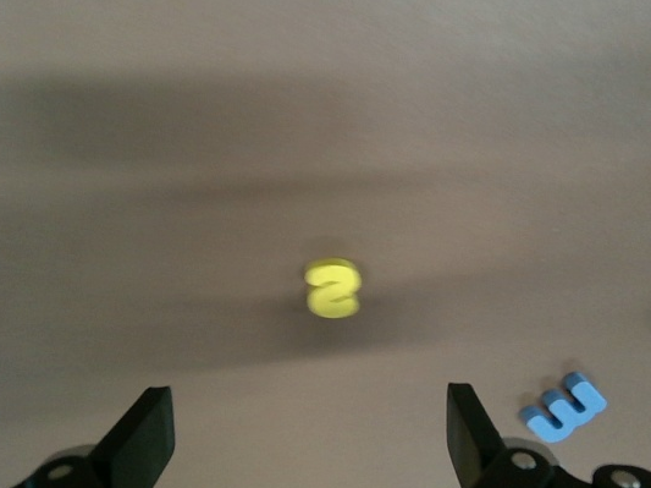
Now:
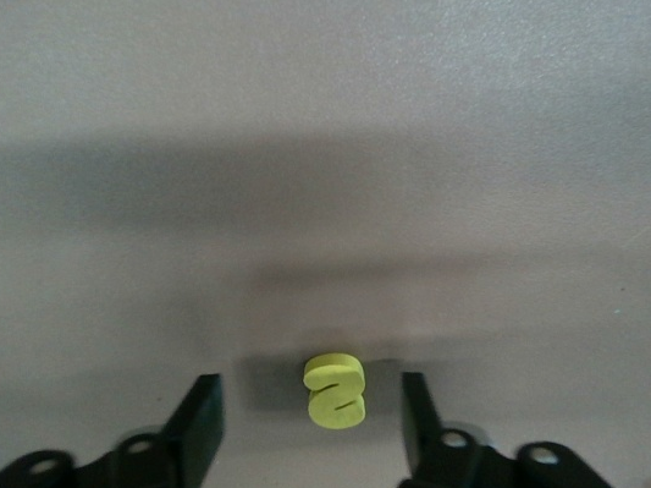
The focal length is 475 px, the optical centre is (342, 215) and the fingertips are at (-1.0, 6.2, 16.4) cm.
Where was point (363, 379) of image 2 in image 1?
[358, 278]
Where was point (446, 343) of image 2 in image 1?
[425, 252]
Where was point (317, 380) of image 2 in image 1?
[316, 277]
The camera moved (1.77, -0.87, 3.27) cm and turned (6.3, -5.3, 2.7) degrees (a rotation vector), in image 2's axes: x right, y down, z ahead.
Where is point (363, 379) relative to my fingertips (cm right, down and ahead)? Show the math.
Match in image 1: (358, 278)
Lens distortion: small
Without the rotation = (358, 278) rotated by (-6.3, 5.3, -2.7) degrees = (407, 331)
Parallax in y = 331 - 379 = -48 px
Pixels from centre = 331 - 215 = 116 px
Depth = (focal length × move down - pixels from centre × move ahead) / parallax = (475 × (-0.87) - 116 × 3.27) / (-48) = (-413.25 - 379.32) / (-48) = -792.57 / (-48) = 16.5 cm
Right of the camera = (x - centre x) × depth / focal length = (363 - 342) × 16.5 / 475 = 0.7 cm
Down from the camera = (y - centre y) × depth / focal length = (379 - 215) × 16.5 / 475 = 5.7 cm
From the fingertips = (right, down, depth) - fingertips = (0.7, 5.7, 16.5) - (-1.0, 6.2, 16.4) = (1.7, -0.5, 0.1) cm
Is that point where the fingertips would close? yes
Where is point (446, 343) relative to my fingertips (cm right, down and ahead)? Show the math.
Match in image 1: (425, 252)
Lens distortion: small
Without the rotation = (425, 252) rotated by (-6.3, 5.3, -2.7) degrees = (476, 301)
Parallax in y = 301 - 343 = -42 px
Pixels from centre = 301 - 215 = 86 px
Depth = (focal length × move down - pixels from centre × move ahead) / parallax = (475 × (-0.87) - 86 × 3.27) / (-42) = (-413.25 - 281.22) / (-42) = -694.47 / (-42) = 16.5 cm
Right of the camera = (x - centre x) × depth / focal length = (446 - 342) × 16.5 / 475 = 3.6 cm
Down from the camera = (y - centre y) × depth / focal length = (343 - 215) × 16.5 / 475 = 4.4 cm
From the fingertips = (right, down, depth) - fingertips = (3.6, 4.4, 16.5) - (-1.0, 6.2, 16.4) = (4.6, -1.8, 0.1) cm
Is that point where the fingertips would close? maybe
